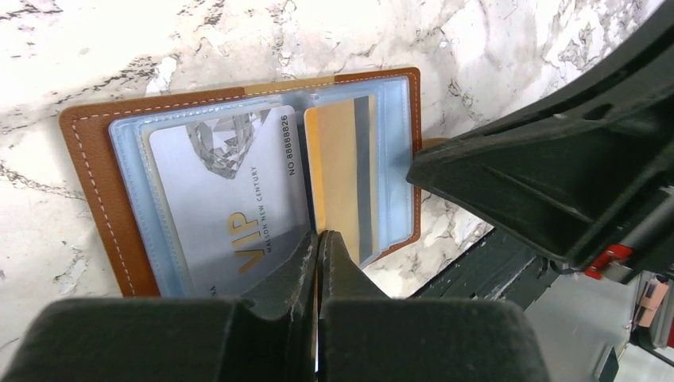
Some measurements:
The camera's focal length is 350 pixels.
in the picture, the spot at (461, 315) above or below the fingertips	below
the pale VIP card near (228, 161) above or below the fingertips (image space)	above
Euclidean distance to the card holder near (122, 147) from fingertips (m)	0.081
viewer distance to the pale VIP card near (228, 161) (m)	0.126
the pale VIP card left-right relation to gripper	left
